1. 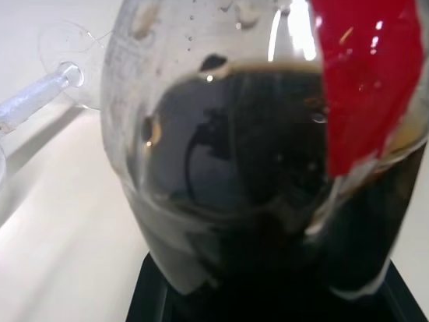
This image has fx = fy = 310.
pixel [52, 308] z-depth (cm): 15.6
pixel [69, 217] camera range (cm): 19.5
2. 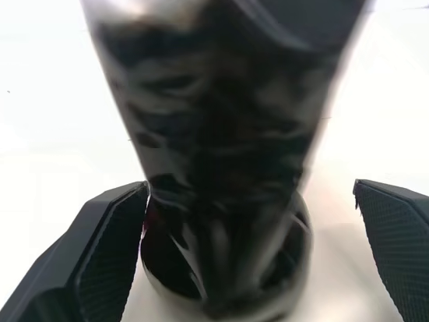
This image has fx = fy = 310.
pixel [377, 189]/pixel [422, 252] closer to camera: pixel [422, 252]
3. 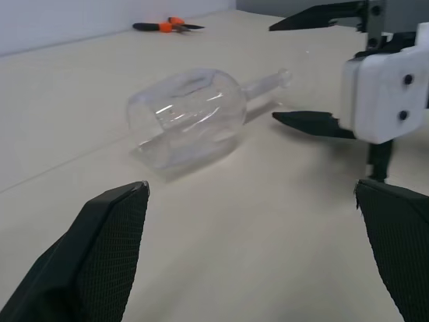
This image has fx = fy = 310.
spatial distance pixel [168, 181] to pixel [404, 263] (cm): 19.9
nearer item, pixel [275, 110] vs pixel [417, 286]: pixel [417, 286]
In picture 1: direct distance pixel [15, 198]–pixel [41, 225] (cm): 3.3
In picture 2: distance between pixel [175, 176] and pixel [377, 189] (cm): 5.9
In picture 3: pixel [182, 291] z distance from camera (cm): 16.9
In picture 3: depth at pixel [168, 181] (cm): 25.3
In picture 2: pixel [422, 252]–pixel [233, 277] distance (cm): 4.3
